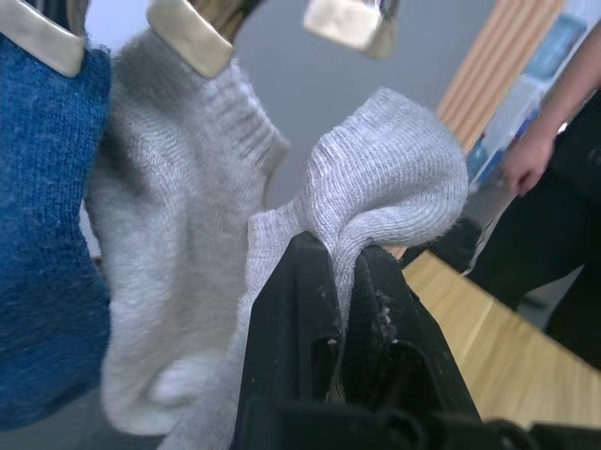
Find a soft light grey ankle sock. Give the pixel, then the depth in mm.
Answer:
(394, 169), 94 mm

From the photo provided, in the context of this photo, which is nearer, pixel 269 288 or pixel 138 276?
pixel 269 288

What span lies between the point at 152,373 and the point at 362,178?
0.106 metres

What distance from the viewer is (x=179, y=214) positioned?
118 millimetres

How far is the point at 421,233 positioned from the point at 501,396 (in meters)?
0.313

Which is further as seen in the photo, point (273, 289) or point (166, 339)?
point (166, 339)

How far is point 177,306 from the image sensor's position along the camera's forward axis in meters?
0.131

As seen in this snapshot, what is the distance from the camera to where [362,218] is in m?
0.090

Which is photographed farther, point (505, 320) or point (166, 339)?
point (505, 320)

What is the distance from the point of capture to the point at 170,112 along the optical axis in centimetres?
12.0

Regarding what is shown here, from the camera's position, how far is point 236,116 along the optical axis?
0.393ft

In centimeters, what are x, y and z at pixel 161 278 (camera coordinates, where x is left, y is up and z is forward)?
(4.5, -1.7, 12.0)

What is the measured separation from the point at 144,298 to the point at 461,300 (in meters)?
0.392

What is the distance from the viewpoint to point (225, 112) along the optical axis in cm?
11.9

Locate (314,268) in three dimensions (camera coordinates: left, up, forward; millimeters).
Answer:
(-3, -9, 74)

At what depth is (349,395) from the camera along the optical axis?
7.1cm

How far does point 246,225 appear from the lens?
130 mm

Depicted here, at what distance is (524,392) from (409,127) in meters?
0.340
